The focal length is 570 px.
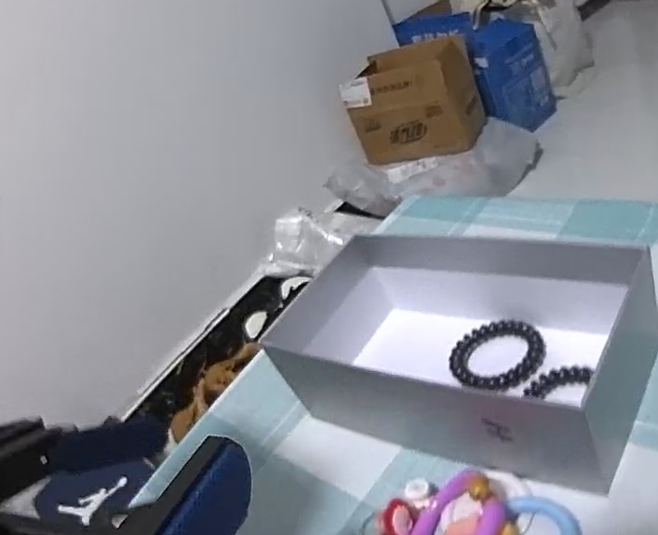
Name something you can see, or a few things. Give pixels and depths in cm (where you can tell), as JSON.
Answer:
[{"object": "gray box", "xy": [477, 367], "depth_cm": 30.5}, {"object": "purple ring", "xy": [454, 525]}]

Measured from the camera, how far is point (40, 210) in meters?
0.985

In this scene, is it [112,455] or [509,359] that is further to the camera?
[509,359]

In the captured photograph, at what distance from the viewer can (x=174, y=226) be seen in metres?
1.164

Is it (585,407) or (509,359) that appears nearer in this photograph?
(585,407)

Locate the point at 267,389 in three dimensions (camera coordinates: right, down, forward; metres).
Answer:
(-0.043, 0.080, 0.377)

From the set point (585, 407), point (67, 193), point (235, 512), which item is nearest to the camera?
point (235, 512)

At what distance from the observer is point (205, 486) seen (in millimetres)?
93

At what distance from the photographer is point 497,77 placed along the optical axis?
4.302 ft

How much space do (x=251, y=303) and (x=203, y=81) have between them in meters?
0.482

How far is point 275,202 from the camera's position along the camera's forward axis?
1.305 metres

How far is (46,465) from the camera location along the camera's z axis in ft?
0.724

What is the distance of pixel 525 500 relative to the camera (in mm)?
216

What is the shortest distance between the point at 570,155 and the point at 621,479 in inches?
47.74

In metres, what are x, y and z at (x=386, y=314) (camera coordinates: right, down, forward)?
(0.038, 0.031, 0.380)

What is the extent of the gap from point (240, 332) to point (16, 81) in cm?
69.8

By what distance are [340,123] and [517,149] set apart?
0.435 metres

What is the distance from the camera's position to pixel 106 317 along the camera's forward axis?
1.096m
